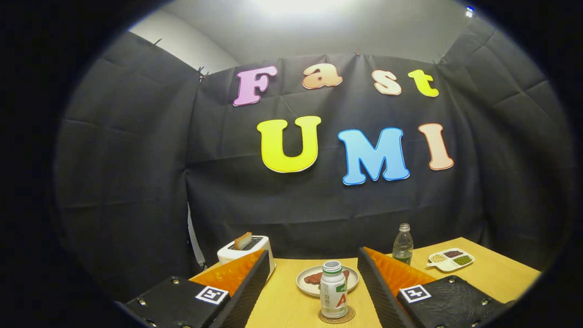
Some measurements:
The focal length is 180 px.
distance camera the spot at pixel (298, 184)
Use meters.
roughly 0.789 meters
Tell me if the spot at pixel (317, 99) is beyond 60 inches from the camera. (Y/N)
N
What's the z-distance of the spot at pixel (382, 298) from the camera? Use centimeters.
roughly 6.1 centimeters
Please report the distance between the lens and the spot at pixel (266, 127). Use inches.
roughly 34.3 inches
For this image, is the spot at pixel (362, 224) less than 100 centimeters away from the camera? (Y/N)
Y
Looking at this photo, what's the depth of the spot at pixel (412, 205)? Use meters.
roughly 0.694 meters
